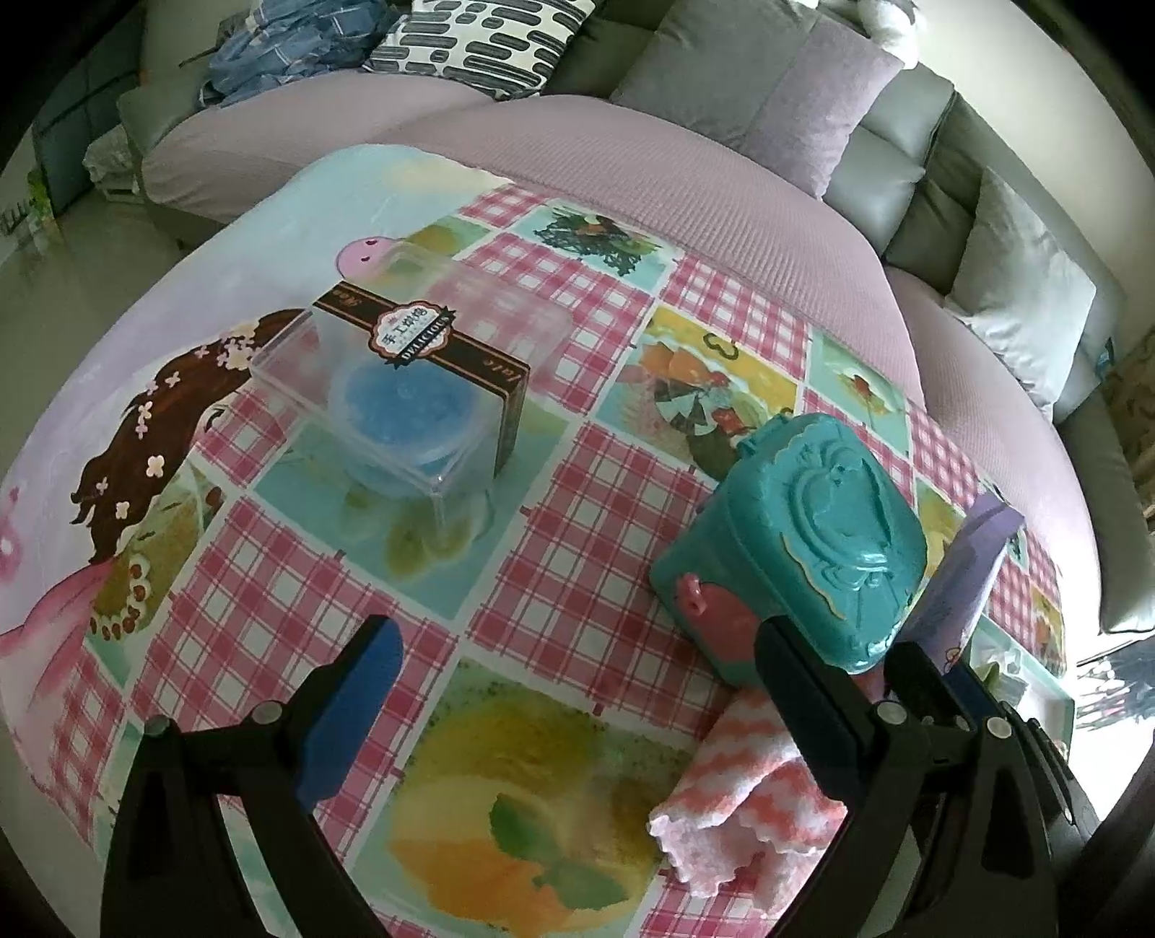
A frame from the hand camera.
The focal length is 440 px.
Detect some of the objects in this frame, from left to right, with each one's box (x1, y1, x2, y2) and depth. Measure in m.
1. clear plastic box: [250, 243, 572, 522]; 0.139 m
2. blue round cake: [331, 360, 479, 468]; 0.139 m
3. pink striped cloth: [649, 689, 846, 919]; 0.136 m
4. teal plastic container: [650, 414, 927, 686]; 0.117 m

